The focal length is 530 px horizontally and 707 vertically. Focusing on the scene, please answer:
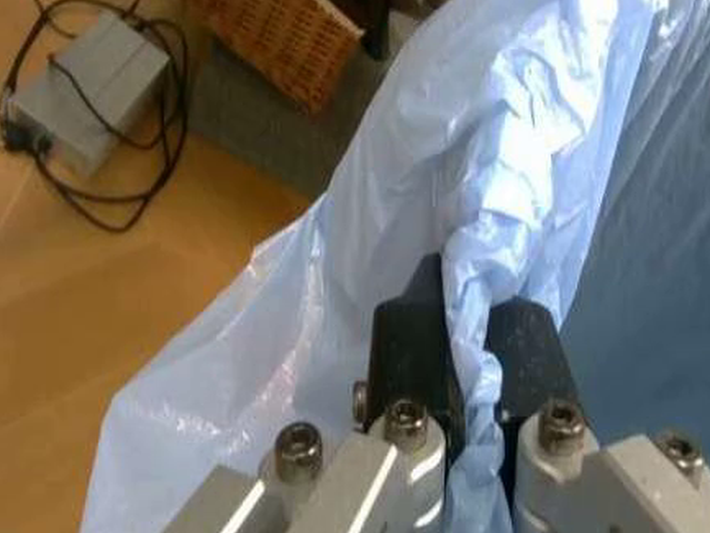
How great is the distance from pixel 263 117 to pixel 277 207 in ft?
0.420

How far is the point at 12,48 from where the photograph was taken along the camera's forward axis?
3.066 ft

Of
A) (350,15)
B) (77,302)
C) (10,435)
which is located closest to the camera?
(10,435)

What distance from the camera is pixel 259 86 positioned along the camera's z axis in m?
0.989

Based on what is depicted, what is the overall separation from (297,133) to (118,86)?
11.86 inches

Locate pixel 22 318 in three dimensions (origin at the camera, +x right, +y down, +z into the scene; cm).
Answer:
(-45.0, 5.4, 76.0)

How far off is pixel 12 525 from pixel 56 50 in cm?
60.8

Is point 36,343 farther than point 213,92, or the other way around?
point 213,92

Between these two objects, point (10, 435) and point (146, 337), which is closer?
point (10, 435)

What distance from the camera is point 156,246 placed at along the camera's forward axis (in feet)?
2.915

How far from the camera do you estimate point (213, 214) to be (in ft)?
3.155

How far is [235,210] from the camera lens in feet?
3.229

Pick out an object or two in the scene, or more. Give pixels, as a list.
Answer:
- crinkled light-blue bag (707,218)

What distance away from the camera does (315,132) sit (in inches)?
39.70

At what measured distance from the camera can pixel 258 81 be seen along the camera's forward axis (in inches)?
38.98

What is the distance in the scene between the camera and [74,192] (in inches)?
34.02

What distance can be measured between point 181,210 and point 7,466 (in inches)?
15.17

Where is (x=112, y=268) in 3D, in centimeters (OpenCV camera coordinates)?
(-36.8, 0.2, 84.3)
